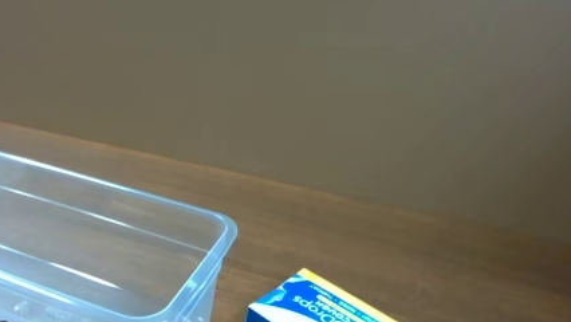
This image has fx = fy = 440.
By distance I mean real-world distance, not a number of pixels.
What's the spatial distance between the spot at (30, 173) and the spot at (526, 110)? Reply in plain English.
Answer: Roughly 550mm in a straight line.
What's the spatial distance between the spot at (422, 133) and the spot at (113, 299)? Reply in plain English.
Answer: Roughly 427mm in a straight line.
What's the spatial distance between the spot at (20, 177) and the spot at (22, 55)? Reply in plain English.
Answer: Roughly 378mm in a straight line.
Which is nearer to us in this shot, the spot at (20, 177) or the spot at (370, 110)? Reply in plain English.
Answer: The nearer one is the spot at (20, 177).
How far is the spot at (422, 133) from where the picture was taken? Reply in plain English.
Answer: Around 586mm.
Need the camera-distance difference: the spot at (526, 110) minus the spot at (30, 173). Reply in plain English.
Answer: Roughly 211mm farther from the camera.
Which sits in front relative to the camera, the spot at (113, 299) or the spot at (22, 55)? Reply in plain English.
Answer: That would be the spot at (113, 299).
